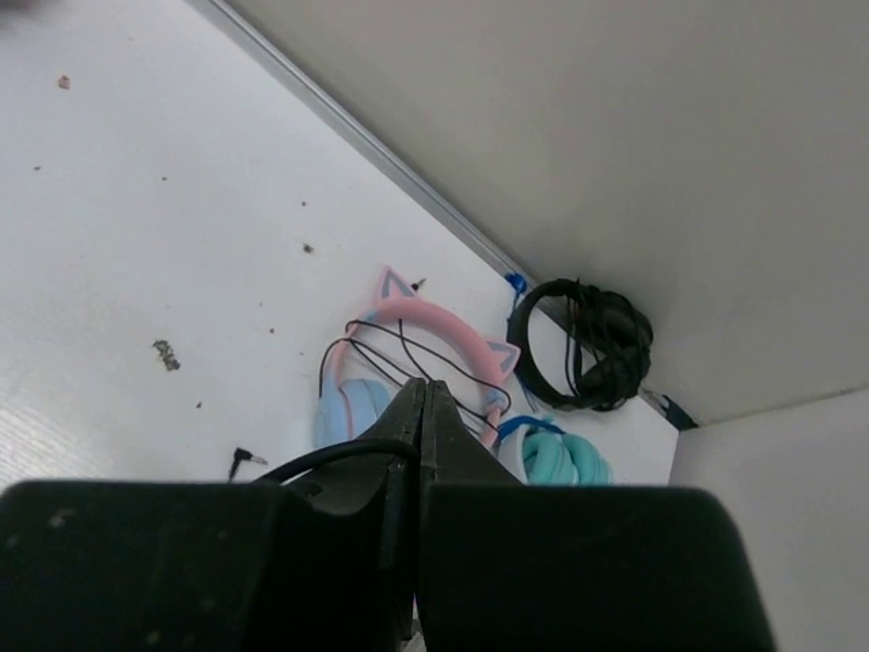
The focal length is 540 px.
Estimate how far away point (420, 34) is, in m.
0.531
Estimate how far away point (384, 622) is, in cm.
7.0
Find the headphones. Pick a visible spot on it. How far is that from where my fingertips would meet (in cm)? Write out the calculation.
Where the fingertips would meet: pixel (425, 390), depth: about 14.9 cm
Headphones: pixel (604, 322), depth: about 64.0 cm
Forward = object depth - fingertip depth = 64.0 - 14.9 = 49.1 cm
Right of the fingertips: about 19.6 cm
Down from the fingertips: about -1.9 cm
Total distance = sqrt(forward^2 + right^2 + down^2) = sqrt(49.1^2 + 19.6^2 + (-1.9)^2) = 52.9 cm
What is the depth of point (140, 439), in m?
0.406
